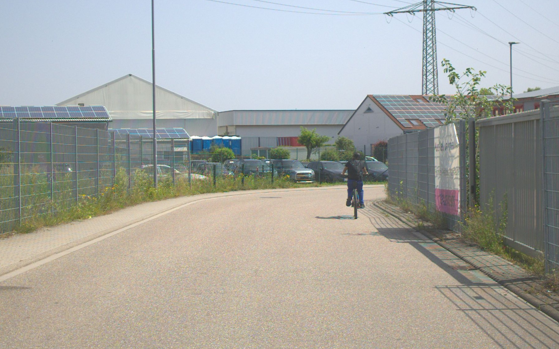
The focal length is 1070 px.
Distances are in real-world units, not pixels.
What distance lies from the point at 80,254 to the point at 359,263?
13.5 ft

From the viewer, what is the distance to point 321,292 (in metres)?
11.6

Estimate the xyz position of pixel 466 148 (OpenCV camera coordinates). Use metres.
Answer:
(3.44, -0.48, 19.65)

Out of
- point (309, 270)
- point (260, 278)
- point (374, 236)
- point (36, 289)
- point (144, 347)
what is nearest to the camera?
point (144, 347)

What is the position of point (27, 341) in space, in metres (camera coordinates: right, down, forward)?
(-1.99, 1.31, 8.51)

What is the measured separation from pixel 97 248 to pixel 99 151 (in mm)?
9590

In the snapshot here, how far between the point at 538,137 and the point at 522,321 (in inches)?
219

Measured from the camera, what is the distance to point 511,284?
1242 centimetres

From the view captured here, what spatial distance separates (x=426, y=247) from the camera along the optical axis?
1762 cm

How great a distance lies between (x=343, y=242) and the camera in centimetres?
1832

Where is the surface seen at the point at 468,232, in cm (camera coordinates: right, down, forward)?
(324, 99, 1833)

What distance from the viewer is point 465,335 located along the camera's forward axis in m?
9.05

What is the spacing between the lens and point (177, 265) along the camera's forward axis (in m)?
14.5

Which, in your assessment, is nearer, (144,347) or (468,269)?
(144,347)

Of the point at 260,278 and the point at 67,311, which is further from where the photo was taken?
the point at 260,278

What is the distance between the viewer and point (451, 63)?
2070cm

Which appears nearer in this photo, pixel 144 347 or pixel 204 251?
pixel 144 347

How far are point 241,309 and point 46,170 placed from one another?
36.7 ft

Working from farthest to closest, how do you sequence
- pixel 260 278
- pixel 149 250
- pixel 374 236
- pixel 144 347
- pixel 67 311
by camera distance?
pixel 374 236 > pixel 149 250 > pixel 260 278 > pixel 67 311 > pixel 144 347

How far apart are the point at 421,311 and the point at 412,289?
5.54 ft

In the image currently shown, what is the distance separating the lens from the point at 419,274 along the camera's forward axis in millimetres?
13522

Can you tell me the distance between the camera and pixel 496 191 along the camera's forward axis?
1835 centimetres

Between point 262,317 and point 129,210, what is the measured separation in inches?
702
